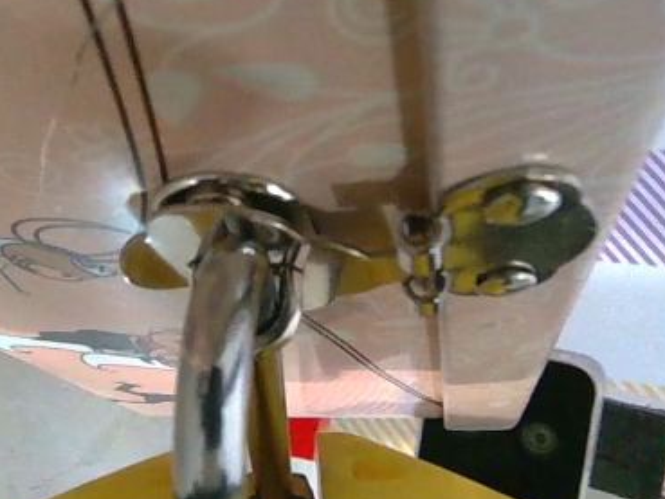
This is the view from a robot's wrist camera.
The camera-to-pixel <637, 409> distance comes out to 19.3 cm.
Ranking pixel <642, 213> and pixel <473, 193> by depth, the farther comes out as pixel <642, 213>.
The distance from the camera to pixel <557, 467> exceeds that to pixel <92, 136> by 13.6 cm.
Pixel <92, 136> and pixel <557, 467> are 16.7 cm apart.
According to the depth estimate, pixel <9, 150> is 5.2 cm from the camera.
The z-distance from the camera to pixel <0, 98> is 4.7 cm.
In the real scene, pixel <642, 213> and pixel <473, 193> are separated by 54.6 cm, point to point.
